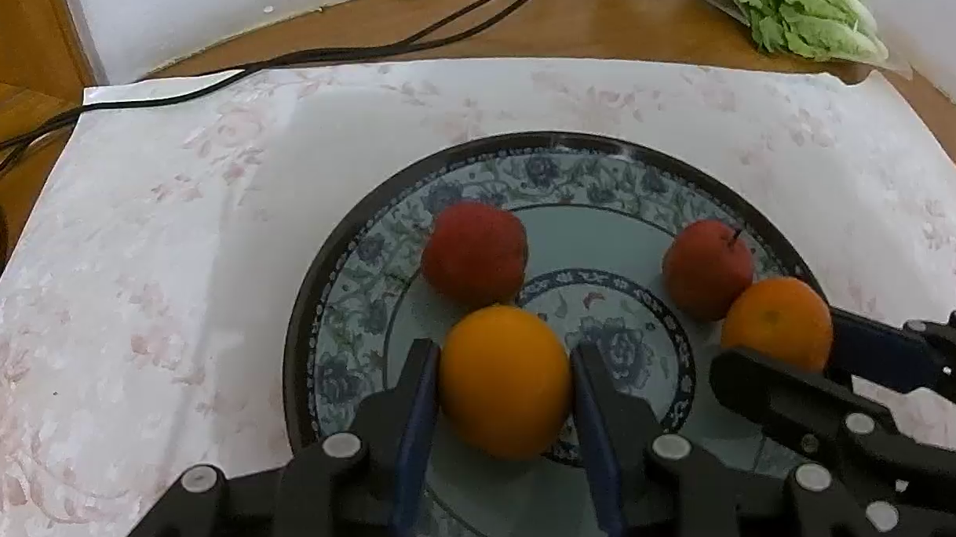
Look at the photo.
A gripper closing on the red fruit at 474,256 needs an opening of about 2.8 cm.
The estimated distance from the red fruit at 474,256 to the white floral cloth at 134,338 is 12.3 cm.
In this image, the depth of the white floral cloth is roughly 12.8 cm.
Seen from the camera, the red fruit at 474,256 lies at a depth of 13.0 cm.
